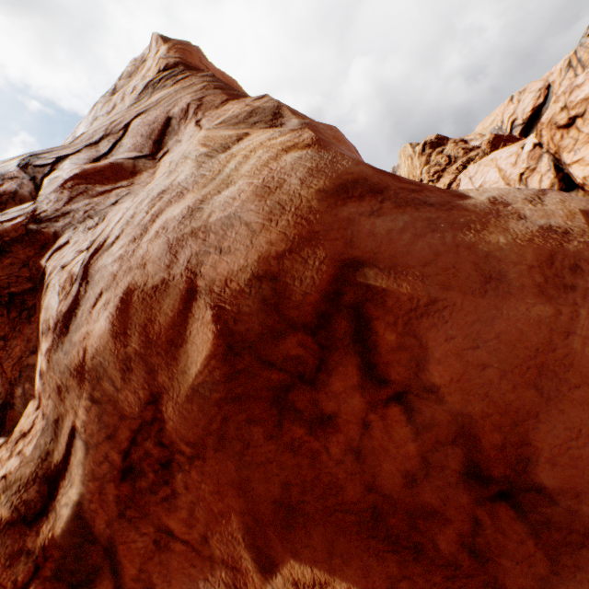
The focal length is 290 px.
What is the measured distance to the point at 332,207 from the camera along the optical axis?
3.73 metres

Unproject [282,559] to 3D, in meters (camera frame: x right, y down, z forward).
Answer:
(-0.15, 3.38, 3.77)

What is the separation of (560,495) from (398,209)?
11.8 feet

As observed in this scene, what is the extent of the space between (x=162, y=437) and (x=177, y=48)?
17253mm

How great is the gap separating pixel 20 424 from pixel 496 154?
154 feet

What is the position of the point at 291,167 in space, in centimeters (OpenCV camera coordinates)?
(-5, -184, 424)

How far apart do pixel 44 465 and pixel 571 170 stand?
29160mm

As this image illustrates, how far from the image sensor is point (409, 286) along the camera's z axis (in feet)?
10.5

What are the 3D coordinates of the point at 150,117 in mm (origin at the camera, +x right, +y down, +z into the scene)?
(-4967, -6110, 10156)

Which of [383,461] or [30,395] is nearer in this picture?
[383,461]

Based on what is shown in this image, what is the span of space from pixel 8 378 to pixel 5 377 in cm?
14

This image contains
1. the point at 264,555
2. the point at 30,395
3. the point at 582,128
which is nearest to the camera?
the point at 264,555

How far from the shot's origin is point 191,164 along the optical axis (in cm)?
574

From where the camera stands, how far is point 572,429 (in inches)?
119

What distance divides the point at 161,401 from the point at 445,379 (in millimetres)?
3843

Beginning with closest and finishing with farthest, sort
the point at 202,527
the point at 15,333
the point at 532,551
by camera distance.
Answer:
the point at 532,551 < the point at 202,527 < the point at 15,333

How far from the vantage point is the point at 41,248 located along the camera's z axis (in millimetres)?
7434

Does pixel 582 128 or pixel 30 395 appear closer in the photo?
pixel 30 395

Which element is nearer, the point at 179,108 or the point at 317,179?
the point at 317,179

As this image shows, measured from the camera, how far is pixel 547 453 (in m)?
3.11

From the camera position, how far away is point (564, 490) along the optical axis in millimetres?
3100

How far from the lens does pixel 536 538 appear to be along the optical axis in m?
3.04

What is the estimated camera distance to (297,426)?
11.8 feet
